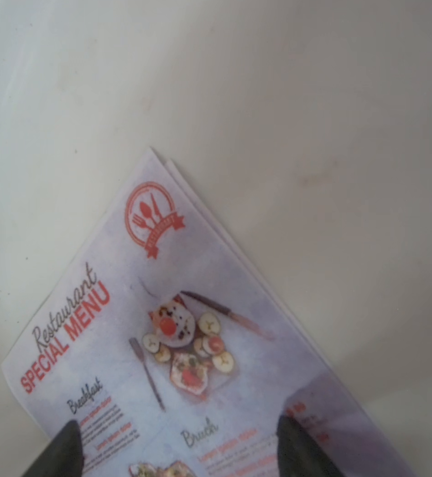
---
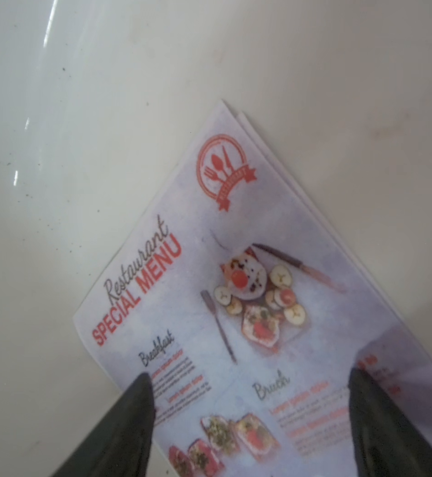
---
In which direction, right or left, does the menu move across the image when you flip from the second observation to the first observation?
left
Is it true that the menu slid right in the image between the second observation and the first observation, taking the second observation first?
no
